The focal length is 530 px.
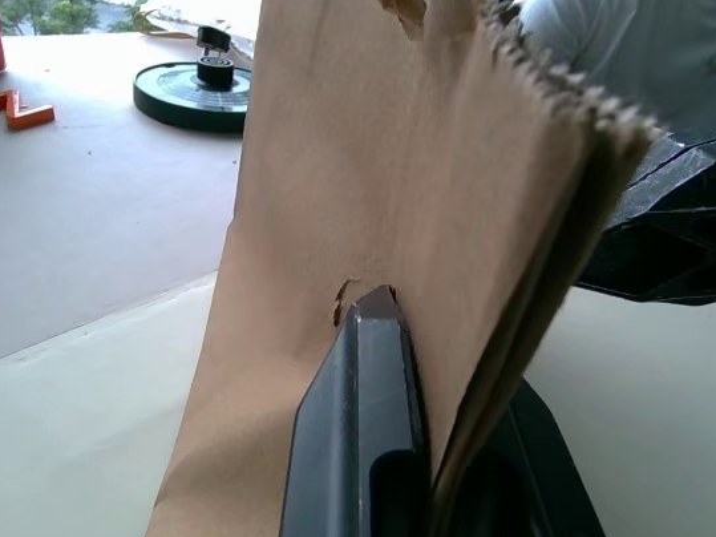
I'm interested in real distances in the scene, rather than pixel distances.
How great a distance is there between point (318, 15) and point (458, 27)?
0.070 metres

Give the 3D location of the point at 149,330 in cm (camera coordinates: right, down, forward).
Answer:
(-8.5, 2.5, 21.4)

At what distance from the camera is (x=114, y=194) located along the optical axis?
0.297m

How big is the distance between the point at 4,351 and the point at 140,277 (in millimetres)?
62

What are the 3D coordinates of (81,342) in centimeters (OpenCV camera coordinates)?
(-10.8, 2.9, 20.3)

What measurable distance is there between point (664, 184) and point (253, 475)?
0.326 ft

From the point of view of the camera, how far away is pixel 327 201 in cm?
12.4

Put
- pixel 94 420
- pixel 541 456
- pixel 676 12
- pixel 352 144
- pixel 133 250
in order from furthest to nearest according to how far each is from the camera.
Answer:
pixel 676 12, pixel 133 250, pixel 94 420, pixel 352 144, pixel 541 456

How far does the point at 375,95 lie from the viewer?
104 mm

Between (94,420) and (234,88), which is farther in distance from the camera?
(234,88)

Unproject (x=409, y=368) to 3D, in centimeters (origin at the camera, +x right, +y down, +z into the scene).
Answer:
(0.7, 1.3, 6.8)

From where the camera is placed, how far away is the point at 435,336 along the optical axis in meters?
0.067

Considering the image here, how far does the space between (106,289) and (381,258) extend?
170mm

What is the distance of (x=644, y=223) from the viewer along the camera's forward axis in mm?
97

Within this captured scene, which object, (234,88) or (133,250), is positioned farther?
(234,88)

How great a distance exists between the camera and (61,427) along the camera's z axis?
0.169 m

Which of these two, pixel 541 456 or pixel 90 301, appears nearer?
pixel 541 456

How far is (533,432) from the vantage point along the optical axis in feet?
0.213

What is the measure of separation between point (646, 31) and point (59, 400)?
851 mm

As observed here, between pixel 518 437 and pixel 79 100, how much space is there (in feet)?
1.439

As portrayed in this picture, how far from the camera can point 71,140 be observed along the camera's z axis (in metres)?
0.348

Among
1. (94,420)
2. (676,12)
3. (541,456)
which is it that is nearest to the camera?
(541,456)

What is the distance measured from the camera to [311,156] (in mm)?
133
